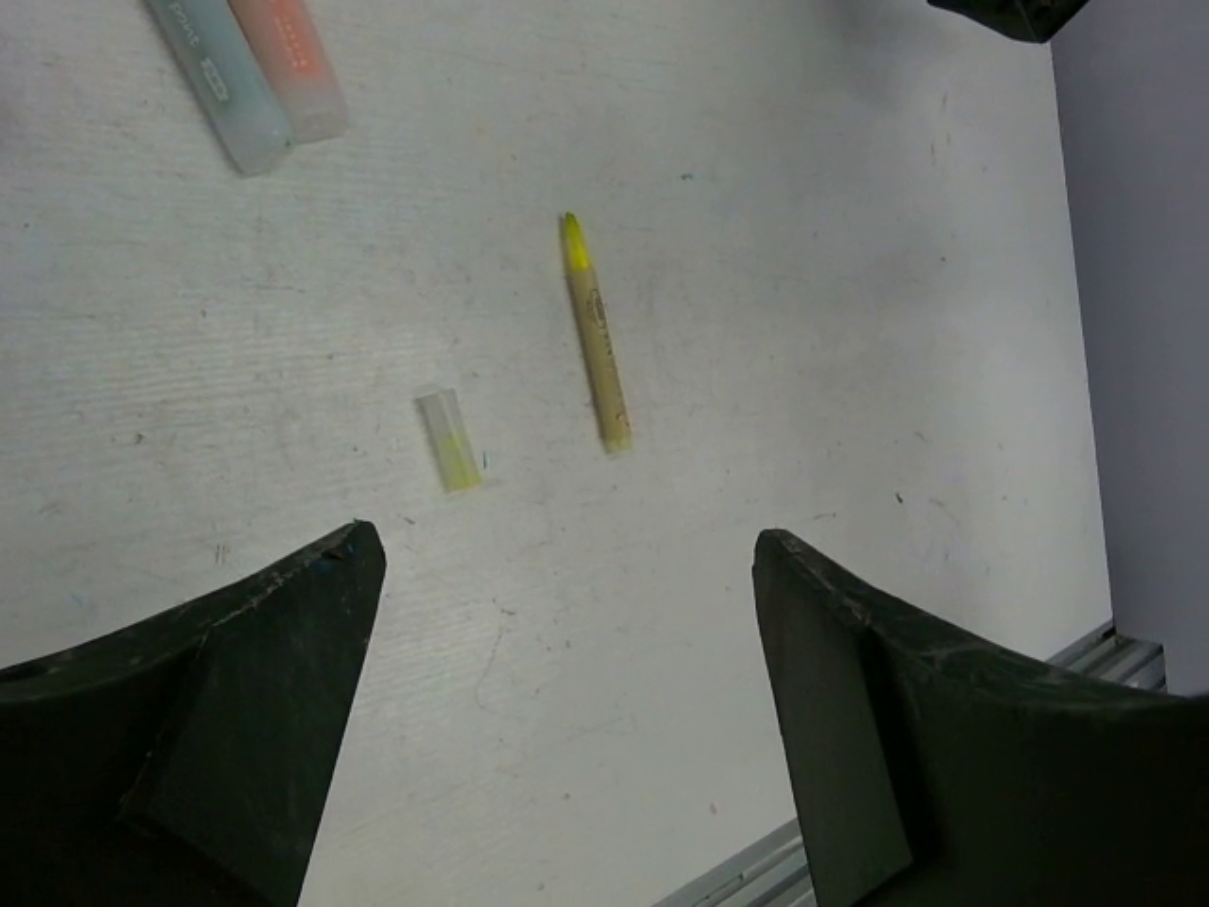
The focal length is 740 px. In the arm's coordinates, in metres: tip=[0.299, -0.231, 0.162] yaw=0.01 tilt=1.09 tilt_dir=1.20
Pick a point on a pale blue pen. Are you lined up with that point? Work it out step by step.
Pale blue pen: pixel (203, 33)
Going straight down, the gripper lands at: (343, 533)
Error right in the picture ≈ -0.056 m
Error up in the picture ≈ 0.163 m
Picture right, in the arm's axes = (cos(yaw), sin(yaw)) = (cos(0.01), sin(0.01)) = (1.000, 0.010)
Picture up, in the arm's axes = (-sin(yaw), cos(yaw)) = (-0.010, 1.000)
Move = error right * picture right + error up * picture up = -0.056 * (1.000, 0.010) + 0.163 * (-0.010, 1.000) = (-0.058, 0.162) m
New position = tip + move = (0.299, -0.231) + (-0.058, 0.162) = (0.241, -0.069) m
Distance to move = sqrt((-0.058)^2 + 0.162^2) = 0.172 m
Lined up (within 0.02 m)? 0.172 >= 0.02, so no
